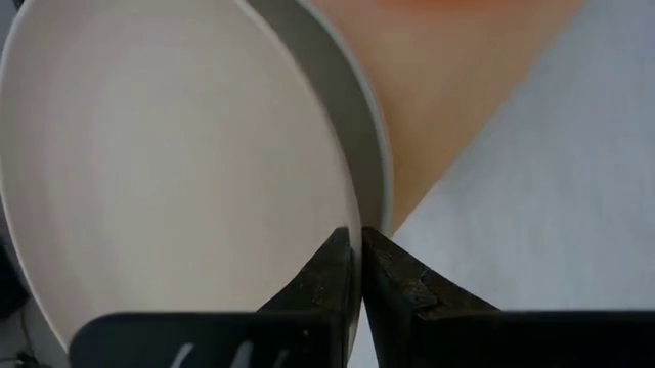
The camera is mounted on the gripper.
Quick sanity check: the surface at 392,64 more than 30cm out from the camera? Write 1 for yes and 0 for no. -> 0
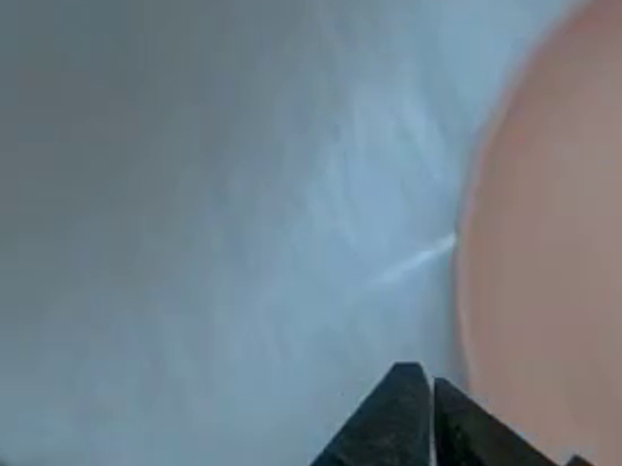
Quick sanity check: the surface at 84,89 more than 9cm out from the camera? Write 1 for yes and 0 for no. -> 1
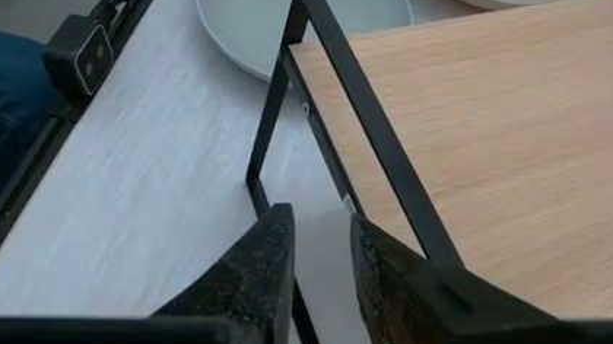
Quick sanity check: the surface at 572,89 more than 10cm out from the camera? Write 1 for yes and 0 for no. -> 1
